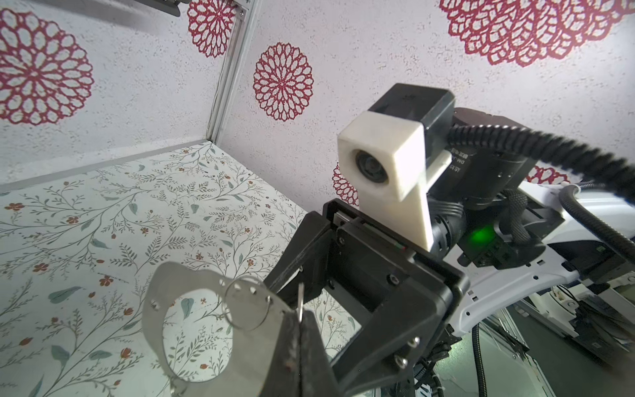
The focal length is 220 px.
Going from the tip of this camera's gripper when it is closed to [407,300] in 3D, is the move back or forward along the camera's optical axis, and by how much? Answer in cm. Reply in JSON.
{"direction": "forward", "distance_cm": 2.0}

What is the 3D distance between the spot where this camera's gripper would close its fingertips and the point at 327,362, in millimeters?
31

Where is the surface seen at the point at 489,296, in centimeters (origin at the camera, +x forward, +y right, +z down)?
(37.1, 32.1, 15.7)

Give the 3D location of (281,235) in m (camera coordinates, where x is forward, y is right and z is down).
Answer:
(0.602, -0.047, 0.100)

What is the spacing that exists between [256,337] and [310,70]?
69.4cm

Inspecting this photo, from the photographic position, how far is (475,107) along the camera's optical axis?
549 mm

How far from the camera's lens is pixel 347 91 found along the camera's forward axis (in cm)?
64.3

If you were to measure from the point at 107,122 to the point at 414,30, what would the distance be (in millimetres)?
753

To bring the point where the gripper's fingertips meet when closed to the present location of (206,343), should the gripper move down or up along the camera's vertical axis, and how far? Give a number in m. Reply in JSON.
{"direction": "down", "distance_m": 0.163}

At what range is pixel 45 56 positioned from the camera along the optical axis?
0.36 meters

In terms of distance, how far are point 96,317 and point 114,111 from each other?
0.41m

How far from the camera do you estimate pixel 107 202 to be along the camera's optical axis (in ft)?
1.45

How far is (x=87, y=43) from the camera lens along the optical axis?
40.0 centimetres

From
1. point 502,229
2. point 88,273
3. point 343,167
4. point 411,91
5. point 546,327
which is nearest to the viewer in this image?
point 411,91

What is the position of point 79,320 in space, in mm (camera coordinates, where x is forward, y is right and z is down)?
(298, -294, 157)

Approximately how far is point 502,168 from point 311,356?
0.16 m

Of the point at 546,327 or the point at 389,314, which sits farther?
the point at 546,327

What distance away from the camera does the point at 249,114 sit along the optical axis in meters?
0.78

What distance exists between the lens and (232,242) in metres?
0.51

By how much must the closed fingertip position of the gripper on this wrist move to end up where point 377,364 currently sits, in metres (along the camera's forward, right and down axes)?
(0.033, 0.046, 0.039)

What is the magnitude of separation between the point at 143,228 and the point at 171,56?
401 millimetres

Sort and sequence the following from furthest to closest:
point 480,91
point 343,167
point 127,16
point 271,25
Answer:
point 271,25
point 480,91
point 127,16
point 343,167

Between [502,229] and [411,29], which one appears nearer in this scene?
[502,229]

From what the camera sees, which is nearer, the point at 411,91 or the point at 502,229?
the point at 411,91

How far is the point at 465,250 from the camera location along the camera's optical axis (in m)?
0.21

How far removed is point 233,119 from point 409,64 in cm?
57.4

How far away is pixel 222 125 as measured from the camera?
2.689ft
